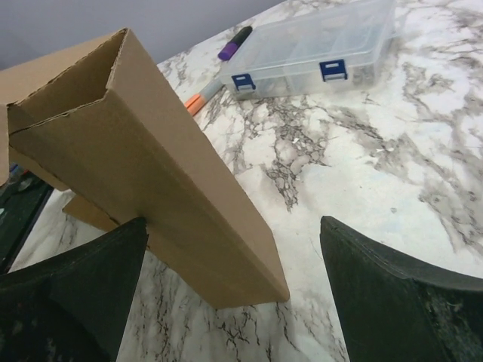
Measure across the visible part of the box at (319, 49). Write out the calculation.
Real size ≈ 19.9 cm
Edge pixels: (230, 60), (388, 41)
Apparent size = √((388 - 230)² + (60 - 41)²) = 159 px
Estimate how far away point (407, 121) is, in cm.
27.0
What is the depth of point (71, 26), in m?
0.691
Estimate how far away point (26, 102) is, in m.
0.109
